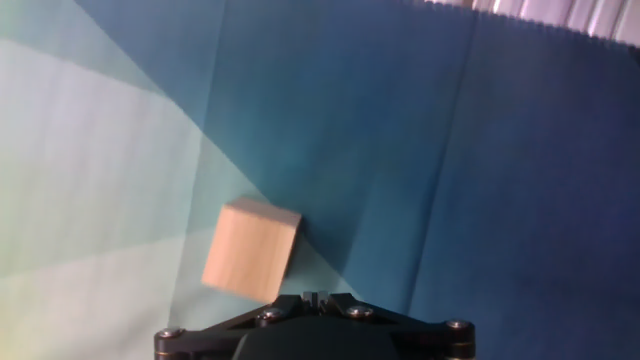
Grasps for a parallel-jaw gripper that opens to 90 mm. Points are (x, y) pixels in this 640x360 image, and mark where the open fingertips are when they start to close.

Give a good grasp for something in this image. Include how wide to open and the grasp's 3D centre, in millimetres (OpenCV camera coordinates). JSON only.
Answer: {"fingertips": [[208, 231], [303, 259]], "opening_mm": 79, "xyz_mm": [-54, 56, 363]}

